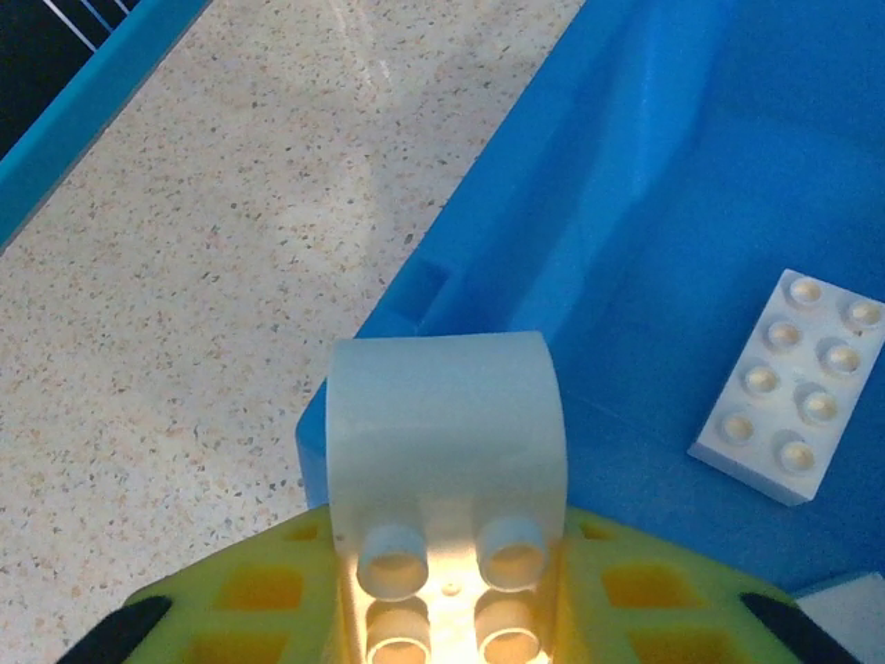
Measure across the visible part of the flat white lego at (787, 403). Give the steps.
True span ~ 6.5 cm
Edge pixels: (746, 483), (847, 291)
Apparent span = sqrt((847 - 746)**2 + (483 - 291)**2) = 217 px
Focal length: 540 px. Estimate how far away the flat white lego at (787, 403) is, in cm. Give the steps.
Distance from the camera = focal length * true span / apparent span = 540 * 6.5 / 217 = 16.2 cm
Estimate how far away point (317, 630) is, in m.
0.061
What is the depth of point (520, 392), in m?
0.075
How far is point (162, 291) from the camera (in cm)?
26.1
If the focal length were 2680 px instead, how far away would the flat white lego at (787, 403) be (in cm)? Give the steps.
Distance from the camera = focal length * true span / apparent span = 2680 * 6.5 / 217 = 80.3 cm
